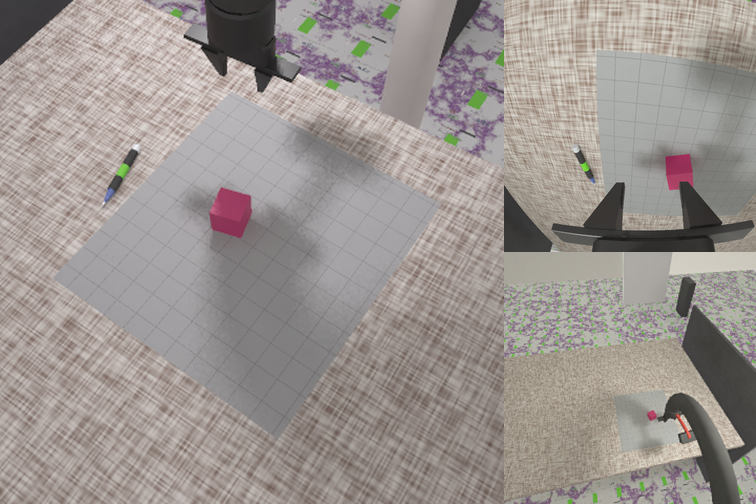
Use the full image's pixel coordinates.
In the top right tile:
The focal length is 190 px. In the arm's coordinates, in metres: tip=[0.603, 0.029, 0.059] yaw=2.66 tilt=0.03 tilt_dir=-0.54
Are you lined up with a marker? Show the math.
Marker: pixel (583, 162)
Where the gripper would land: (654, 106)
Gap right in the picture ≈ -0.115 m
Gap up in the picture ≈ -0.099 m
Picture right, in the arm's axes = (cos(yaw), sin(yaw)) = (cos(2.66), sin(2.66)) = (-0.886, 0.463)
Picture up, in the arm's axes = (-sin(yaw), cos(yaw)) = (-0.463, -0.886)
Move = gap right * picture right + gap up * picture up = -0.115 * (-0.886, 0.463) + (-0.099) * (-0.463, -0.886) = (0.148, 0.034) m
Target = tip + move = (0.603, 0.029) + (0.148, 0.034) = (0.751, 0.063) m
Distance to move = sqrt(0.148^2 + 0.034^2) = 0.152 m
Lined up (within 0.02 m)? 0.152 >= 0.02, so no
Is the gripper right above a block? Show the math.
Block: pixel (678, 171)
Where the gripper would land: (654, 106)
Gap right in the picture ≈ 0.036 m
Gap up in the picture ≈ -0.086 m
Picture right, in the arm's axes = (cos(yaw), sin(yaw)) = (cos(2.66), sin(2.66)) = (-0.886, 0.463)
Picture up, in the arm's axes = (-sin(yaw), cos(yaw)) = (-0.463, -0.886)
Move = gap right * picture right + gap up * picture up = 0.036 * (-0.886, 0.463) + (-0.086) * (-0.463, -0.886) = (0.008, 0.093) m
Target = tip + move = (0.603, 0.029) + (0.008, 0.093) = (0.611, 0.122) m
Distance to move = sqrt(0.008^2 + 0.093^2) = 0.093 m
Lined up (within 0.02 m)? 0.093 >= 0.02, so no
